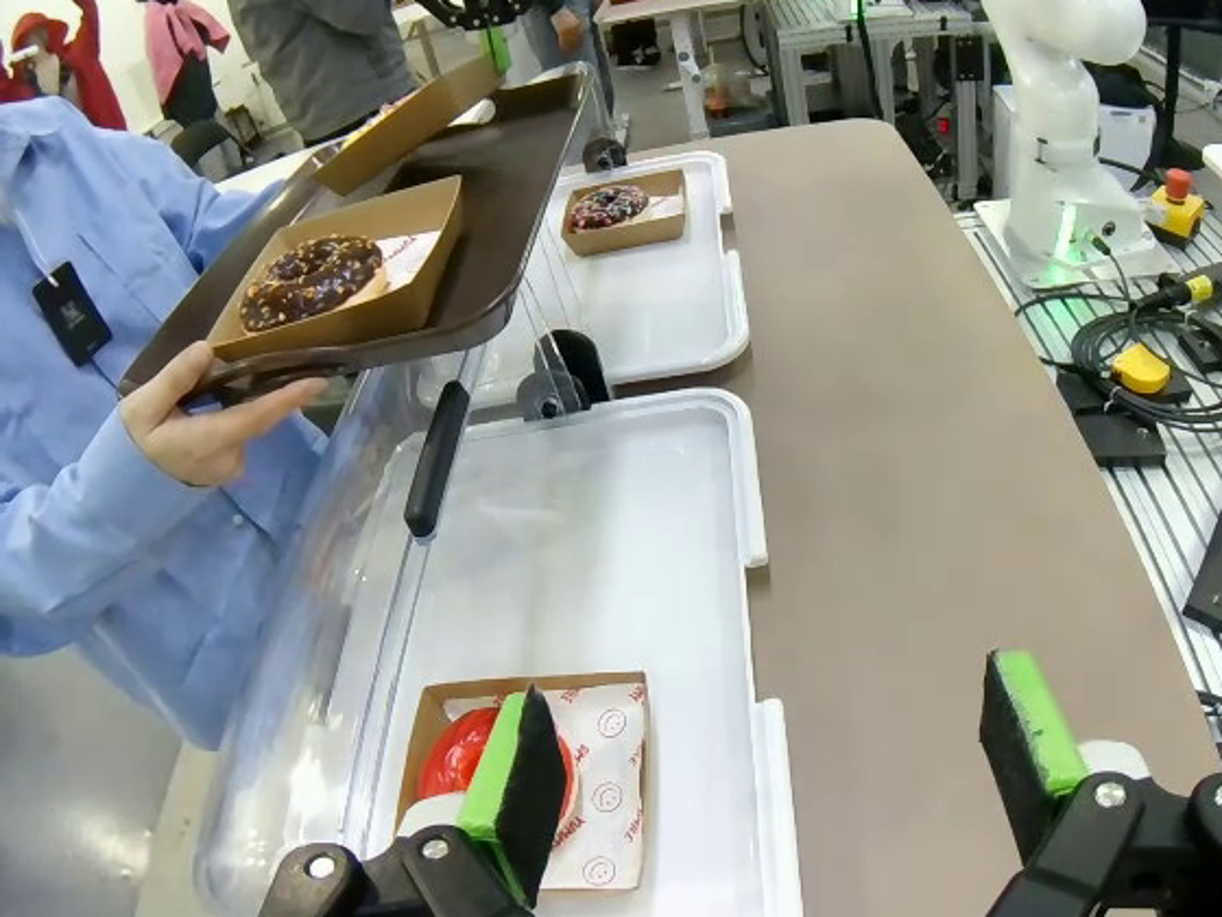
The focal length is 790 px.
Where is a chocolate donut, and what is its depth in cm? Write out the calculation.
Pixel: (607, 206)
Edge pixels: (572, 212), (648, 199)
Span in the image = sqrt((648 - 572)**2 + (212 - 199)**2) = 77 px
Actual span ~ 8.7 cm
Depth = focal length * actual span / span in the image = 790 * 8.7 / 77 = 89.3 cm
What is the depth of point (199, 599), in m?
0.537
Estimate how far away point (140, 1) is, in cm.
287.2
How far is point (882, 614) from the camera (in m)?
0.480
